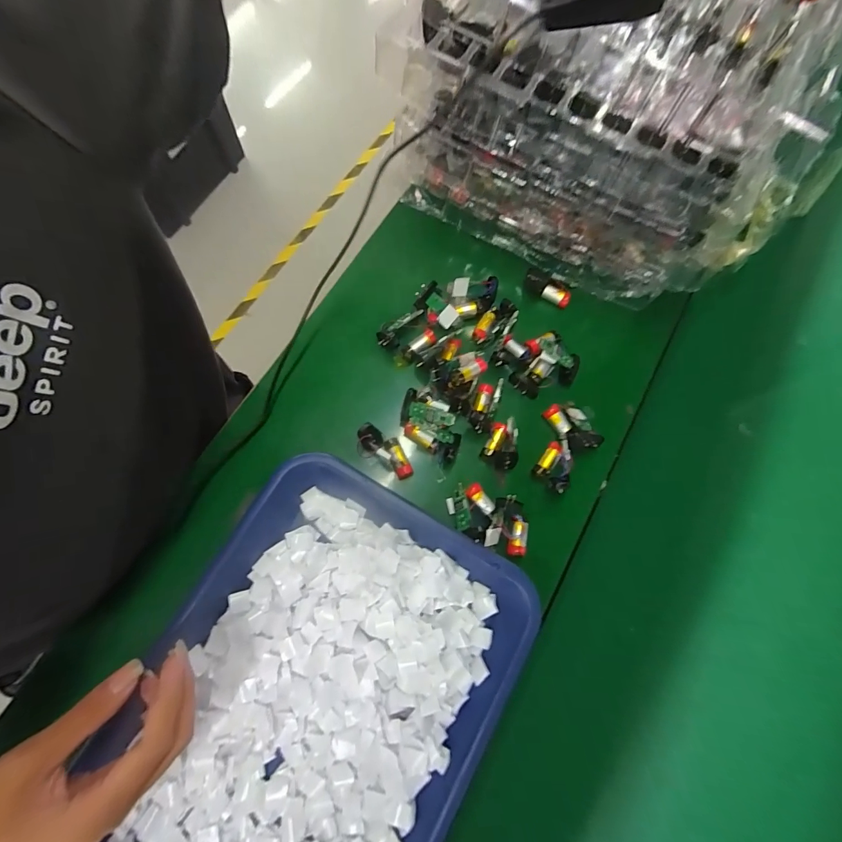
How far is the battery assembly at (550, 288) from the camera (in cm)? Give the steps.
Edges: (525, 277), (570, 300)
Physical size ≈ 5.5 cm
Size in pixels = √((570 − 525)² + (300 − 277)²) = 51 px
Focal length ≈ 410 px
Distance from the camera = focal length × physical size ÷ size in pixels = 410 × 5.5 ÷ 51 = 44.2 cm
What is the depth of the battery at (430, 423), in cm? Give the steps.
Edges: (402, 401), (460, 447)
Physical size ≈ 6.9 cm
Size in pixels = √((460 − 402)² + (447 − 401)²) = 74 px
Distance from the camera = focal length × physical size ÷ size in pixels = 410 × 6.9 ÷ 74 = 38.2 cm
